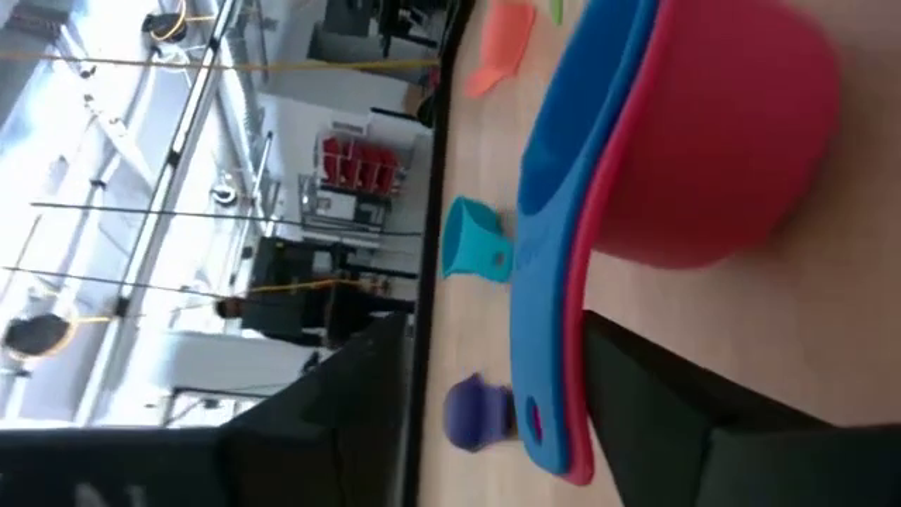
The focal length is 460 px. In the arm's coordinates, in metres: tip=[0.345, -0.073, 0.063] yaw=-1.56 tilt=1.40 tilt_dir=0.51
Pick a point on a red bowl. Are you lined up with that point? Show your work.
Red bowl: at (714, 149)
Spot straight below the gripper: (531, 343)
Error right in the picture ≈ 0.048 m
Error up in the picture ≈ 0.026 m
Picture right, in the arm's axes = (cos(yaw), sin(yaw)) = (cos(-1.56), sin(-1.56)) = (0.011, -1.000)
Picture up, in the arm's axes = (-sin(yaw), cos(yaw)) = (1.000, 0.011)
Move = error right × picture right + error up × picture up = 0.048 × (0.011, -1.000) + 0.026 × (1.000, 0.011) = (0.027, -0.048) m
Target = tip + move = (0.345, -0.073) + (0.027, -0.048) = (0.372, -0.121) m
Distance to move = √(0.027² + (-0.048)²) = 0.055 m
Lined up (within 0.02 m)? 0.055 ≥ 0.02, so no
